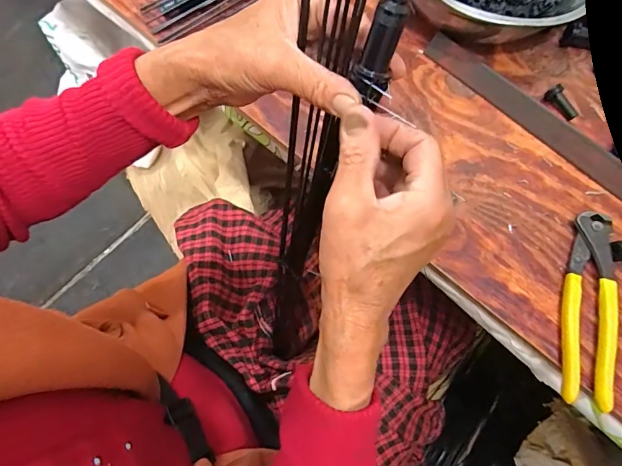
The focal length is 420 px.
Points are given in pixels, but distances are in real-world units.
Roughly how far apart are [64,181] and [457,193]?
344 mm

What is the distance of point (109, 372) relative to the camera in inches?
9.68

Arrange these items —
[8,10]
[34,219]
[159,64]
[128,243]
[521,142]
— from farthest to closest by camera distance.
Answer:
[8,10]
[128,243]
[521,142]
[34,219]
[159,64]

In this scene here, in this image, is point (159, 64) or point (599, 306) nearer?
point (159, 64)

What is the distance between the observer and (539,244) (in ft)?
1.26

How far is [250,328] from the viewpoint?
498 millimetres

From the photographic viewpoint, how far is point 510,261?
14.90 inches

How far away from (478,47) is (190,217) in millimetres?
412

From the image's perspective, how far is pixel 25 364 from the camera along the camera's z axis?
178 millimetres

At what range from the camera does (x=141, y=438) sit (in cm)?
25.3

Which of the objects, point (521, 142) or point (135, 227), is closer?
point (521, 142)

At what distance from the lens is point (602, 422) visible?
1.168 feet

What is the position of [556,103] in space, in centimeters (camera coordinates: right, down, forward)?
(25.1, -13.2, 42.4)

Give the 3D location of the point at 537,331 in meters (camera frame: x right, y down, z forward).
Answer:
(0.195, 0.084, 0.356)

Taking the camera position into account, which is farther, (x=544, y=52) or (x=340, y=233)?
(x=544, y=52)

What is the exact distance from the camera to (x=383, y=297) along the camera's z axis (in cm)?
23.9

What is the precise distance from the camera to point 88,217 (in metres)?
1.28

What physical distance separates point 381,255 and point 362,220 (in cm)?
2.2

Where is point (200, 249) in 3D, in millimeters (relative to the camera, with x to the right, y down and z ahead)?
(-142, 21, 534)

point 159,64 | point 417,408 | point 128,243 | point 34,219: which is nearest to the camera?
point 159,64

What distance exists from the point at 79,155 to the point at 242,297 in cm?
27.7

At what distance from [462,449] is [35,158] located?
1.06 metres

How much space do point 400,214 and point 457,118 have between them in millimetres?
254
